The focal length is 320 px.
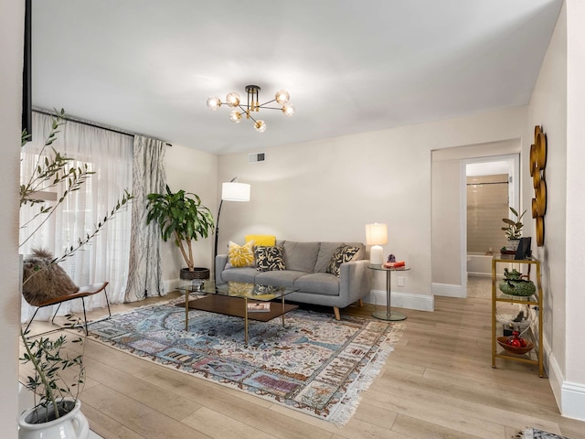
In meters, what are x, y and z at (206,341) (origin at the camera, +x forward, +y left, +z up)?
(3.03, 0.82, -1.15)

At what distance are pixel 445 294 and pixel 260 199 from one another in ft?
11.2

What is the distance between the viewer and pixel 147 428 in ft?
5.82

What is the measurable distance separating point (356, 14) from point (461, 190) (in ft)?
12.7

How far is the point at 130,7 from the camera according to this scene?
2059 millimetres

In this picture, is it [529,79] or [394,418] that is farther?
[529,79]

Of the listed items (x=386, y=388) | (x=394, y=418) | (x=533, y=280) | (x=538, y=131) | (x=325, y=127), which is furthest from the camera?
(x=325, y=127)

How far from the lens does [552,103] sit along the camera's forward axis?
2.37 meters

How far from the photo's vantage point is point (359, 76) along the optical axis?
2.95 meters

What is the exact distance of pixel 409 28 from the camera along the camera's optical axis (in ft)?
7.38

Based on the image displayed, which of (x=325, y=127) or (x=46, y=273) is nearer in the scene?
(x=46, y=273)

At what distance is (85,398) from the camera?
6.81 feet

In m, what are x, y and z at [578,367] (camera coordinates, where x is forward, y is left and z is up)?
(1.91, -1.71, -0.88)

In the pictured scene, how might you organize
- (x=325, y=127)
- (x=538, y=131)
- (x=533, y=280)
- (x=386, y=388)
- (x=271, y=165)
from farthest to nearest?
(x=271, y=165), (x=325, y=127), (x=533, y=280), (x=538, y=131), (x=386, y=388)

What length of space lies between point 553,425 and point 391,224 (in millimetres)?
2863

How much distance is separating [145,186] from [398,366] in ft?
13.9

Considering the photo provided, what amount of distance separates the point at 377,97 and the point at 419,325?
2.54 meters

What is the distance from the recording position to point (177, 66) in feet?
9.11

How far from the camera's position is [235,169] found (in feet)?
19.6

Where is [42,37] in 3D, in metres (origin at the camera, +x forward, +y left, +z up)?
(2.35, 1.83, 1.33)

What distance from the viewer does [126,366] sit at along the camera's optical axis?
2.53m

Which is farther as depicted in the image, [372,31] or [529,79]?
[529,79]

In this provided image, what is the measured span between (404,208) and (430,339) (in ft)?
5.96
